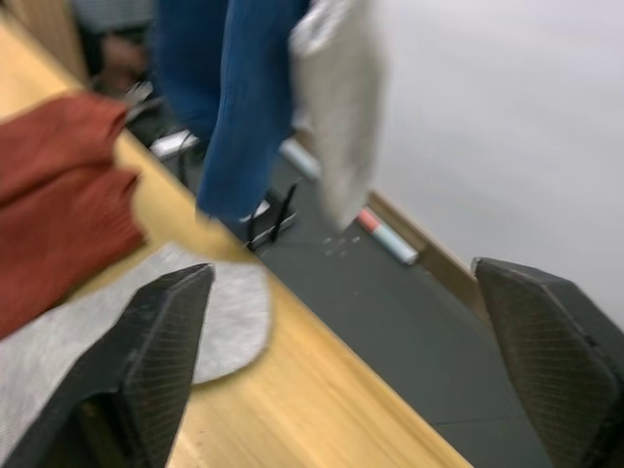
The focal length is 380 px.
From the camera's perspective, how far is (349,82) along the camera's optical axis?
22.9cm

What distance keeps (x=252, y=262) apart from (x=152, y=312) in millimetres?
196

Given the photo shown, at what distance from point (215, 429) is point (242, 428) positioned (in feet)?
0.044

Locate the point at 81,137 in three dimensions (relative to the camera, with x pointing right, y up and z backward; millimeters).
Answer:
(-181, 74, -296)

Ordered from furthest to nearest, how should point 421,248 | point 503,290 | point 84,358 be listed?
point 421,248, point 503,290, point 84,358

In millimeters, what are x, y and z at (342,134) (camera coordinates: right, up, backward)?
(20, 66, -258)

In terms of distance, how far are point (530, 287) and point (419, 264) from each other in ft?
3.799

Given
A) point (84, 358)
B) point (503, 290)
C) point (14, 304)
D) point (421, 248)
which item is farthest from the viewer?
point (421, 248)

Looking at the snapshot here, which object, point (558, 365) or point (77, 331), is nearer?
point (558, 365)

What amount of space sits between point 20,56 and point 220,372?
36.5cm

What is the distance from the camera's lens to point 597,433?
0.198 feet

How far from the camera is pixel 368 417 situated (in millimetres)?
215

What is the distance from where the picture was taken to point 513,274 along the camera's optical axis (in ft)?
0.282

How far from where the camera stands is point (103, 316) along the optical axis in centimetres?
21.6

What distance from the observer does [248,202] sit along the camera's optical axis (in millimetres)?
262

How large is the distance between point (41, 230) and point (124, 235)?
50mm

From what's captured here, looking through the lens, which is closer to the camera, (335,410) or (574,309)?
(574,309)

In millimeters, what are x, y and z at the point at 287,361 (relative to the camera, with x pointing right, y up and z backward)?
(-15, -77, -226)

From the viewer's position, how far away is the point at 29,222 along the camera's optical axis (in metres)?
0.244

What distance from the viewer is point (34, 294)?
0.214 meters

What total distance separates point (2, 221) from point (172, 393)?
0.239m

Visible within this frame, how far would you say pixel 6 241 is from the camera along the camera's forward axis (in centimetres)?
23.4

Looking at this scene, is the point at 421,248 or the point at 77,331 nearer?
the point at 77,331
